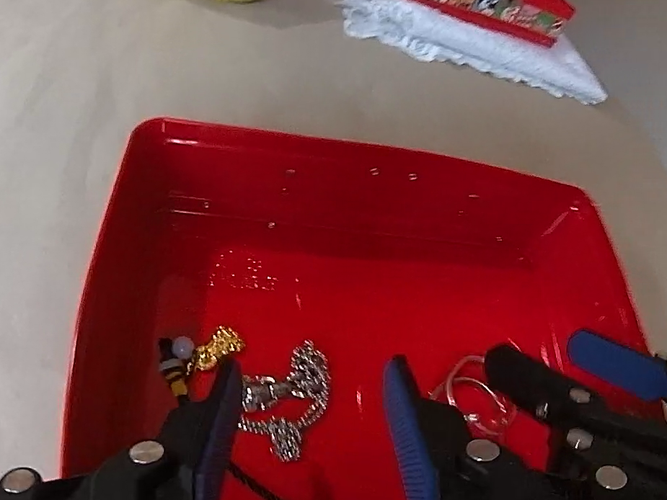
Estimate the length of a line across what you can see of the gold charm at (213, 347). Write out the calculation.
Physical size ≈ 2.5 cm
Endpoints: (191, 362), (237, 333)
Size in pixels = √((237 − 191)² + (362 − 333)²) = 54 px
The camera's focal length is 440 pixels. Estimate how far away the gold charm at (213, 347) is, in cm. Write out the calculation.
Depth = focal length × physical size / size in pixels = 440 × 2.5 / 54 = 20.4 cm
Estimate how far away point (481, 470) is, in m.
0.069
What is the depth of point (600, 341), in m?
0.167
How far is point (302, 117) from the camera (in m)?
0.298
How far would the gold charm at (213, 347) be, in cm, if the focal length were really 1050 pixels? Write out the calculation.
Depth = focal length × physical size / size in pixels = 1050 × 2.5 / 54 = 48.6 cm
